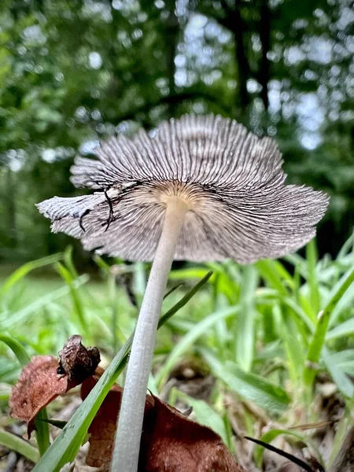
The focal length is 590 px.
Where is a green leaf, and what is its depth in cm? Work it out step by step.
Location: (246, 318)
Edge pixels: (244, 369), (249, 265)
Apparent size = sqrt((249 - 244)^2 + (369 - 265)^2) = 104 px
Physical size: about 3.3 cm
Distance from the camera = focal length * physical size / apparent size = 590 * 3.3 / 104 = 18.7 cm
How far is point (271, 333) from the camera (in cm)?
20.2
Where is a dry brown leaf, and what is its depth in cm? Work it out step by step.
Location: (50, 379)
Edge pixels: (10, 413), (96, 348)
Apparent size = sqrt((96 - 10)^2 + (413 - 348)^2) = 108 px
Physical size: about 1.8 cm
Distance from the camera = focal length * physical size / apparent size = 590 * 1.8 / 108 = 9.8 cm
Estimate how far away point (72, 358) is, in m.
0.094
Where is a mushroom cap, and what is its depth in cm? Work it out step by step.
Location: (198, 178)
Edge pixels: (38, 204), (326, 197)
Apparent size = sqrt((326 - 38)^2 + (204 - 197)^2) = 288 px
Physical size: about 5.1 cm
Distance from the camera = focal length * physical size / apparent size = 590 * 5.1 / 288 = 10.4 cm
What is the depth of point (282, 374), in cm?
18.0
